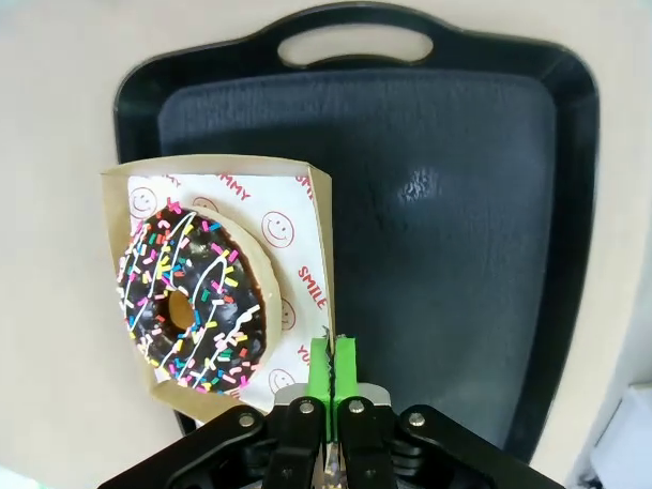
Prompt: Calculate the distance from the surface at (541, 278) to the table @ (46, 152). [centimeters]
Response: 36.9 cm

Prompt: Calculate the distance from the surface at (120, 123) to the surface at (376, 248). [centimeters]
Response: 17.3 cm

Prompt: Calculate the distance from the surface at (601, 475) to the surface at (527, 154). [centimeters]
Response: 198.4 cm

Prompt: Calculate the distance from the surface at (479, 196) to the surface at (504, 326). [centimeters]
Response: 9.5 cm

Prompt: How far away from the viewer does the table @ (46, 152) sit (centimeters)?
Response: Roughly 23.5 cm from the viewpoint.

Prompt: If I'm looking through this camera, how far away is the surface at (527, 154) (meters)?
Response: 0.213 m from the camera.

